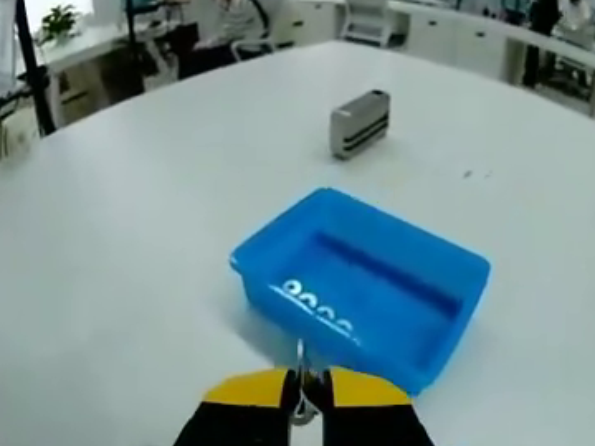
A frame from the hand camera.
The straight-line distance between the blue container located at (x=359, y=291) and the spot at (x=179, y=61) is 2.28 m.
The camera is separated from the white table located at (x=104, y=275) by 0.31 m.
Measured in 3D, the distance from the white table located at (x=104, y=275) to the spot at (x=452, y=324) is 0.32 m.
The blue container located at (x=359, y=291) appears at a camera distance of 0.29 m.
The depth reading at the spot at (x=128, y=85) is 2.23 m.
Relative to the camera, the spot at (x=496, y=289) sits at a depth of 0.28 m.
